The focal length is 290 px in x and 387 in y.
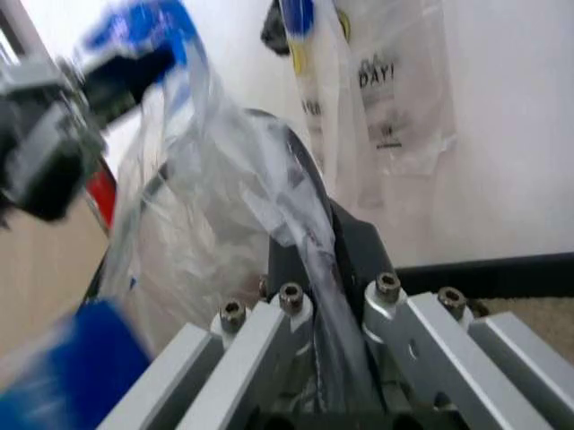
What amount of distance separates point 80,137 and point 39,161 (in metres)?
0.02

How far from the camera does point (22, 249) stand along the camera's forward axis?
0.77 metres

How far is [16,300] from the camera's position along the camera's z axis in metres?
0.75

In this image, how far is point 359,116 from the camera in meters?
0.34

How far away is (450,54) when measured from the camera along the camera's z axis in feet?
1.12

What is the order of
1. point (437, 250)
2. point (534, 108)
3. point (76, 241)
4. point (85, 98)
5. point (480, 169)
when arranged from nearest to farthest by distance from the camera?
point (85, 98)
point (534, 108)
point (480, 169)
point (437, 250)
point (76, 241)

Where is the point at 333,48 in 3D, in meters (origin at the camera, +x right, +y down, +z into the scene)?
(0.056, -0.143, 0.328)

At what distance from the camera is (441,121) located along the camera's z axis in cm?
37.4

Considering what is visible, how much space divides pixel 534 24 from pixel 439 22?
89mm

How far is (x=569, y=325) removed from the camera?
1.164ft

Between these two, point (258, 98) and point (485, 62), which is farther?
point (258, 98)

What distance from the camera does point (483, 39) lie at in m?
0.32

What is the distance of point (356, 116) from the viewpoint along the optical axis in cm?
34.1

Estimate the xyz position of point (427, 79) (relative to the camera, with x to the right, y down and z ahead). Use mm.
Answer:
(181, -129, 362)

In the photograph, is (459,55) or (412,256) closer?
(459,55)

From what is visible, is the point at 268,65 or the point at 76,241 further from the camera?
the point at 76,241

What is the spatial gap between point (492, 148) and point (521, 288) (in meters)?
0.16

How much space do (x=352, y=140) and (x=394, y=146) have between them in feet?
0.32

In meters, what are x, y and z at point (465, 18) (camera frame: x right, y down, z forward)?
(0.205, -0.167, 0.323)

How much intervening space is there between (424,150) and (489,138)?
0.241 ft

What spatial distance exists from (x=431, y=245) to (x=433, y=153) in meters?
0.12

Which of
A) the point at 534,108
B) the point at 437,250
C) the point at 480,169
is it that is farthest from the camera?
the point at 437,250

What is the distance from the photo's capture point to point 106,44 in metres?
0.19
